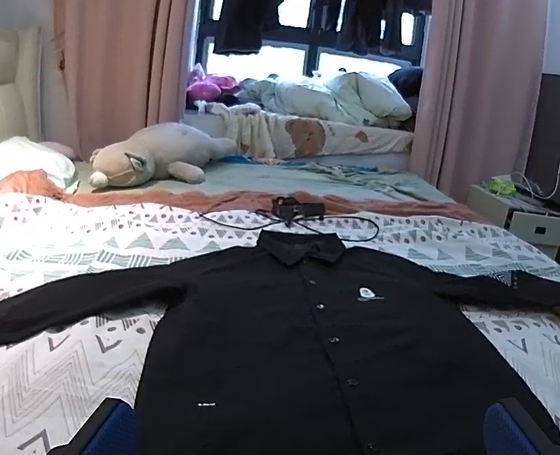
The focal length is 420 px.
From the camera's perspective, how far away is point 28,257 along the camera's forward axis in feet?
2.557

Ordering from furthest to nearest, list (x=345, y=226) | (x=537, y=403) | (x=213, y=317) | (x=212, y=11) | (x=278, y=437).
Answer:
(x=212, y=11) → (x=345, y=226) → (x=213, y=317) → (x=537, y=403) → (x=278, y=437)

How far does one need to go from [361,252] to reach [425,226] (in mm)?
303

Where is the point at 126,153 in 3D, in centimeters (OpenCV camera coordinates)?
(-52.6, -26.2, 134.9)

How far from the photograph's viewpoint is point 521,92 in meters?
1.877

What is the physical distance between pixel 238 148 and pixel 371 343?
1.513 metres

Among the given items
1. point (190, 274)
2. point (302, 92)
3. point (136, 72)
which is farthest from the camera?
point (302, 92)

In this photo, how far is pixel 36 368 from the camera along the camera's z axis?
1.420 feet

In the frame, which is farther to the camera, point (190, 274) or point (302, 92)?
point (302, 92)

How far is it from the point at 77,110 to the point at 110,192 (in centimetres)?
67.8

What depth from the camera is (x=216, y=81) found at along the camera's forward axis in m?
2.403

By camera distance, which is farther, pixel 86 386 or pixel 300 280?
pixel 300 280

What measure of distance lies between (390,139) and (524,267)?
125.0cm

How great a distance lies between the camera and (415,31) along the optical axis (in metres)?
2.462

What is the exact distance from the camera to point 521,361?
0.543 meters

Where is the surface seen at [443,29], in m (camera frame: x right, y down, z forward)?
(0.749, -0.962, 1.707)

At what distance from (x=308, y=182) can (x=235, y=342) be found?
1.075 meters

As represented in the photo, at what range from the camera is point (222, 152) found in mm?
1696

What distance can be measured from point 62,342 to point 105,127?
4.985 feet

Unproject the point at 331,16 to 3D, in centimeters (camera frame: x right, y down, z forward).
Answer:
(30.0, -134.7, 238.6)

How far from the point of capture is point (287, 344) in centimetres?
53.8

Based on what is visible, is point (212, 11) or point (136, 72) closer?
point (136, 72)

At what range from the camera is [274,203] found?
45.87 inches
